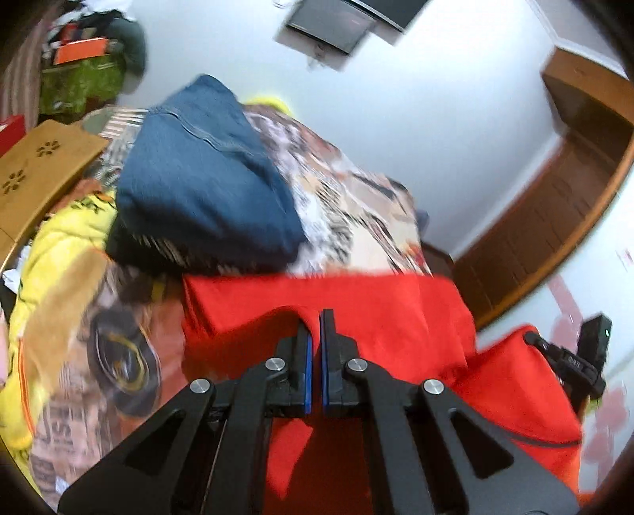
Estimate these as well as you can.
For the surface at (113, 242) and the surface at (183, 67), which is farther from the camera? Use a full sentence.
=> Ranking the surface at (113, 242) and the surface at (183, 67) by depth, the farther comes out as the surface at (183, 67).
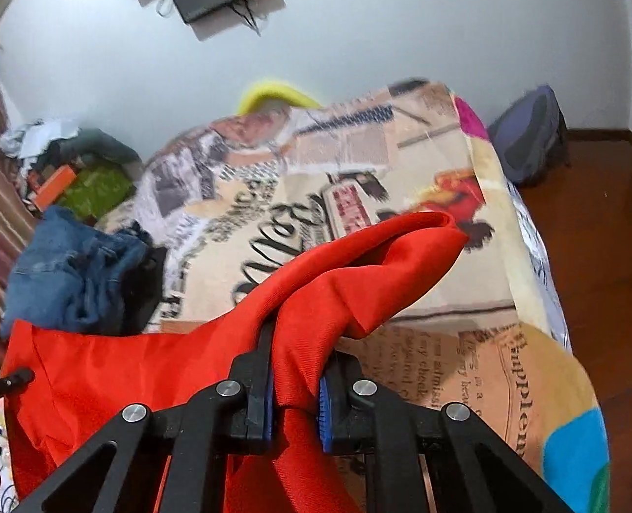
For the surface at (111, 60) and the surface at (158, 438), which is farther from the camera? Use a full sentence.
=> Ranking the surface at (111, 60) and the surface at (158, 438) by depth, the farther comes out as the surface at (111, 60).
